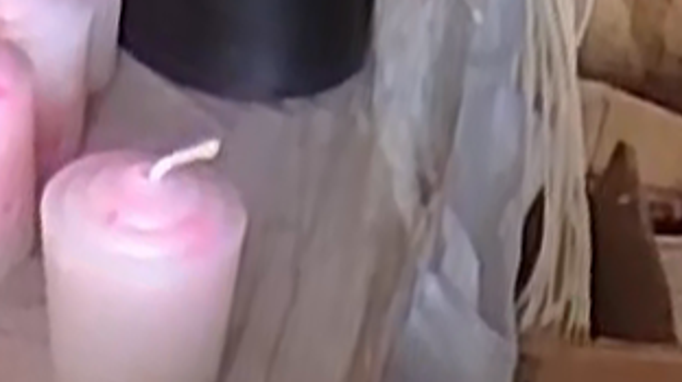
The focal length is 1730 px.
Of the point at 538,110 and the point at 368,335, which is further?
the point at 538,110

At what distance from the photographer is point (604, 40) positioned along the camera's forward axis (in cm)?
153.7

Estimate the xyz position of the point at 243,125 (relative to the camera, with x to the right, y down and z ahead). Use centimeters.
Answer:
(-2.4, -1.6, 41.7)

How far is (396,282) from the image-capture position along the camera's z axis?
1.233 feet

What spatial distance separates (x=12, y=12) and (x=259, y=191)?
7.0 cm

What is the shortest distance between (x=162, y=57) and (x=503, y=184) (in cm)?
24.0

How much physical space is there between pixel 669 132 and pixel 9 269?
918mm

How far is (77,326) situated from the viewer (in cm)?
31.6

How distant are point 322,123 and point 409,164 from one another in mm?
24

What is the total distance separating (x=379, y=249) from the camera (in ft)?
1.246

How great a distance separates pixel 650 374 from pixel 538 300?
0.048 meters

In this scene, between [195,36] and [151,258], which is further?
[195,36]

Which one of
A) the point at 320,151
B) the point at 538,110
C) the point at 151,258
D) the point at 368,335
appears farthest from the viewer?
the point at 538,110

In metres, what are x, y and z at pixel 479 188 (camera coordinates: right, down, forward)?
(0.051, -0.001, 0.640)

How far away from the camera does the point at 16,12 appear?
37.0 centimetres

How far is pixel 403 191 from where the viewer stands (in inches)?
15.95

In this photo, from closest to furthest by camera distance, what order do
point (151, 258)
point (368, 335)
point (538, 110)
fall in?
point (151, 258), point (368, 335), point (538, 110)

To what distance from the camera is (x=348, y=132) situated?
419 mm

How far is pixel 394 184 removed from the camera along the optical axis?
403mm

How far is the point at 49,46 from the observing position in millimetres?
372

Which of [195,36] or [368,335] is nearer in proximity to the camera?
[368,335]

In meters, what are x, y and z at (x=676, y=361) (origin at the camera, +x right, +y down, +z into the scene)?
(0.121, 0.062, 0.637)

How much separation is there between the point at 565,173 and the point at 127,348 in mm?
330
